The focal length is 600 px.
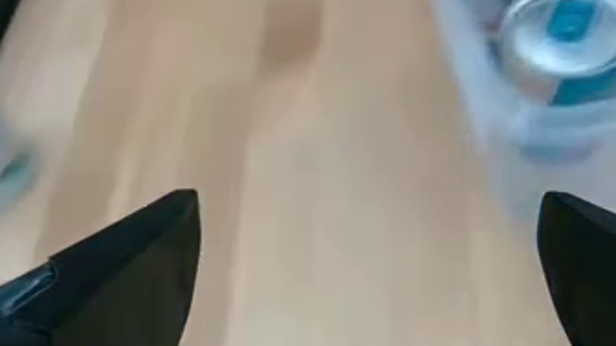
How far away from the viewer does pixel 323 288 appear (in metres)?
0.351

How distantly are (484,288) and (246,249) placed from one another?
0.463 ft

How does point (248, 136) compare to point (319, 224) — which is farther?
point (248, 136)

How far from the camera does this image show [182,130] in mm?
425

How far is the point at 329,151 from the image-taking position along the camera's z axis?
395 mm

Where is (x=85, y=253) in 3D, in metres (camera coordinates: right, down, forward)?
(-0.030, 0.011, 0.079)

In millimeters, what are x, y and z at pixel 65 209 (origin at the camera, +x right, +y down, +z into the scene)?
(-169, 25, 411)

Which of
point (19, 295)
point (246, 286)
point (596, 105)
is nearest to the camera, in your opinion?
point (19, 295)

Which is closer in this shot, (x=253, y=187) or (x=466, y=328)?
(x=466, y=328)

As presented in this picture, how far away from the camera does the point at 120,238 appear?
84 millimetres

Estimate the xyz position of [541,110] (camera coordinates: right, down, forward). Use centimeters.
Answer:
(9.7, -2.6, 24.7)

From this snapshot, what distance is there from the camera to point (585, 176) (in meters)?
0.306

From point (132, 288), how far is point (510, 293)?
28.8 cm

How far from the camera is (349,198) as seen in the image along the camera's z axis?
376mm

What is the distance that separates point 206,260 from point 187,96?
133mm

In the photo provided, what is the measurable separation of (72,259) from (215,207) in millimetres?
314

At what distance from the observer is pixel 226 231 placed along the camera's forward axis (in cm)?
38.0

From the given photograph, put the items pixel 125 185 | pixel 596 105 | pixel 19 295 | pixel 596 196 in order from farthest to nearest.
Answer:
pixel 125 185 > pixel 596 196 > pixel 596 105 > pixel 19 295

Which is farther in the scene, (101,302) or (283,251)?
(283,251)

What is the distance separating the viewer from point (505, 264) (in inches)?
13.31

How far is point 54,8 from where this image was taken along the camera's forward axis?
0.518 m

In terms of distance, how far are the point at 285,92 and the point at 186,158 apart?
0.084 meters
